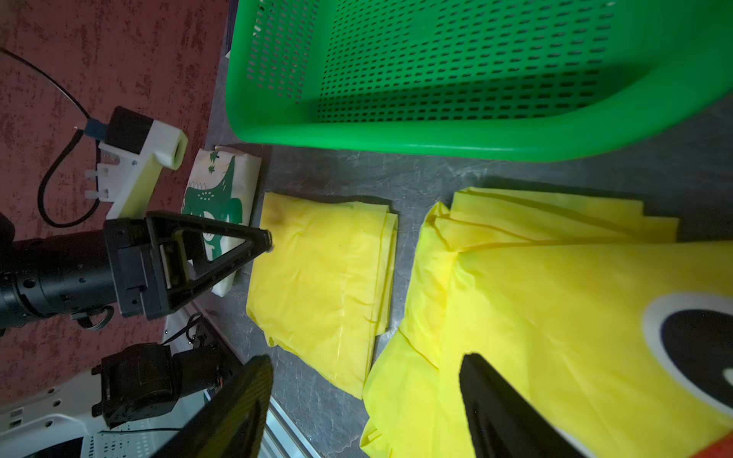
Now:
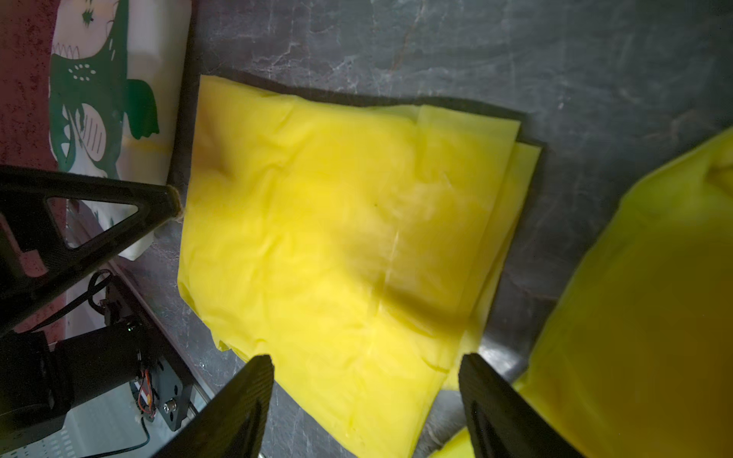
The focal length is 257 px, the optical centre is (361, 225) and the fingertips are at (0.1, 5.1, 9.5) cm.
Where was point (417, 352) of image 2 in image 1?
[362, 315]
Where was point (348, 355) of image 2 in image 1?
[333, 327]
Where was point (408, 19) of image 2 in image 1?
[351, 165]
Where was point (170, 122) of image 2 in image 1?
[247, 218]
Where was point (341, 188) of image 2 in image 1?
[326, 240]
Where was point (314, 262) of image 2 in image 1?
[316, 278]
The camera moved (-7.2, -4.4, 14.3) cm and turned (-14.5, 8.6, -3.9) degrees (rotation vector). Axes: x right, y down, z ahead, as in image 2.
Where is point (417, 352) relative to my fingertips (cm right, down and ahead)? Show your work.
Match in image 1: (362, 315)
Lens distortion: small
Without the rotation = (362, 315) rotated by (14.5, -8.6, 3.9) degrees = (320, 246)
Parallax in y = 246 − 352 = -106 px
Pixels from centre = 246 − 225 = 21 px
Depth = (focal length × move down − pixels from centre × move ahead) ÷ parallax = (257 × (-4.4) − 21 × 14.3) ÷ (-106) = (-1130.8 − 300.3) ÷ (-106) = -1431.1 ÷ (-106) = 13.5 cm
Right of the camera ≈ 2.9 cm
Down from the camera ≈ 6.2 cm
From the fingertips = (right, down, depth) − fingertips = (2.9, 6.2, 13.5) − (0.1, 5.1, 9.5) = (2.8, 1.1, 4.0) cm
Between the fingers? no
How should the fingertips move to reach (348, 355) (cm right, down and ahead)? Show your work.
Match in image 1: (333, 327)
Lens distortion: small
Without the rotation = (333, 327) rotated by (14.5, -8.6, 3.9) degrees = (291, 256)
Parallax in y = 256 − 355 = -99 px
Pixels from centre = 256 − 225 = 31 px
Depth = (focal length × move down − pixels from centre × move ahead) ÷ parallax = (257 × (-4.4) − 31 × 14.3) ÷ (-99) = (-1130.8 − 443.3) ÷ (-99) = -1574.1 ÷ (-99) = 15.9 cm
Right of the camera ≈ -0.8 cm
Down from the camera ≈ 7.5 cm
From the fingertips = (right, down, depth) − fingertips = (-0.8, 7.5, 15.9) − (0.1, 5.1, 9.5) = (-0.9, 2.4, 6.4) cm
Between the fingers? no
